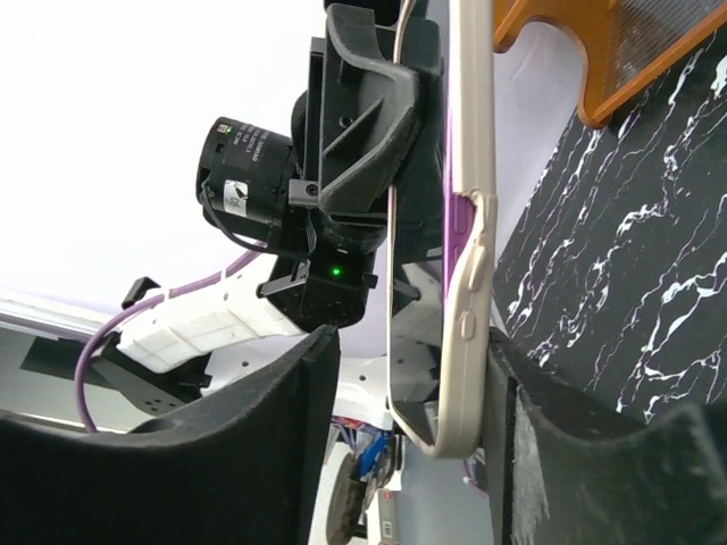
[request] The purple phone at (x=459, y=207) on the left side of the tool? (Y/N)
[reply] N.
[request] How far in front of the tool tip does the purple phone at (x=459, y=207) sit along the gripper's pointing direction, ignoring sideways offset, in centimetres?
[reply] Approx. 1.0 centimetres.
